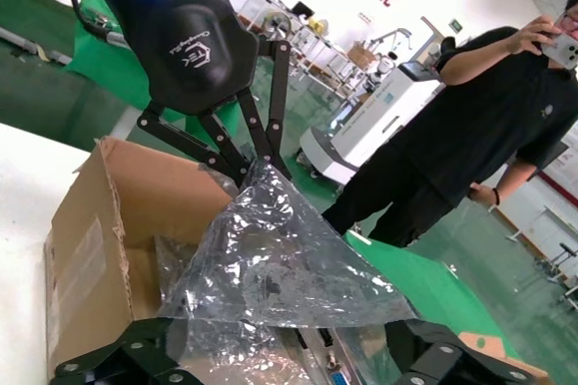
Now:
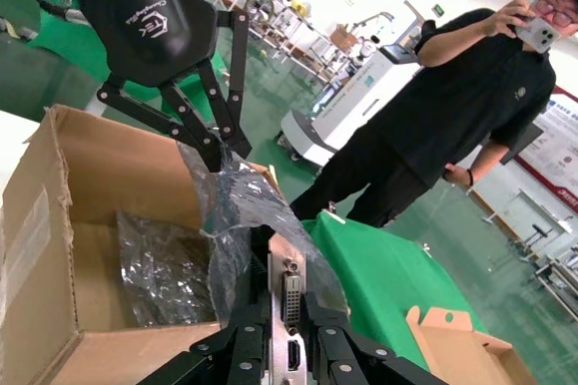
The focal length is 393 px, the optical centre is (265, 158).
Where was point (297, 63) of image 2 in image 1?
[315, 80]
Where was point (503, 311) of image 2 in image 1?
[532, 334]
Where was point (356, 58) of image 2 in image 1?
[374, 74]
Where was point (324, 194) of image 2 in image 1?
[347, 214]
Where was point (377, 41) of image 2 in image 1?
[395, 57]
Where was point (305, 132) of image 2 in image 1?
[325, 149]
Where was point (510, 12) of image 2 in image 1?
[535, 29]
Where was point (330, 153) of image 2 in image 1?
[351, 170]
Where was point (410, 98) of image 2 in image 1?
[433, 116]
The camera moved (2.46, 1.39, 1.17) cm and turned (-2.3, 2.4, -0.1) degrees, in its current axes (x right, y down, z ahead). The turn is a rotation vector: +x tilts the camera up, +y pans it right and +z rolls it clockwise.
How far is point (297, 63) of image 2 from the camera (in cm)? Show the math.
In image 1: (315, 80)
Lens distortion: small
Without the rotation = (315, 80) rotated by (2.3, -2.4, 0.1) degrees = (299, 64)
Parallax in x = 299 - 297 = 2 px, too small to triangulate
Estimated depth ≈ 601.1 cm
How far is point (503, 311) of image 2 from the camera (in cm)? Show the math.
In image 1: (532, 334)
Lens distortion: small
Without the rotation = (532, 334) rotated by (2.3, -2.4, 0.1) degrees = (504, 311)
Parallax in x = 504 - 503 = 1 px, too small to triangulate
Estimated depth ≈ 401.5 cm
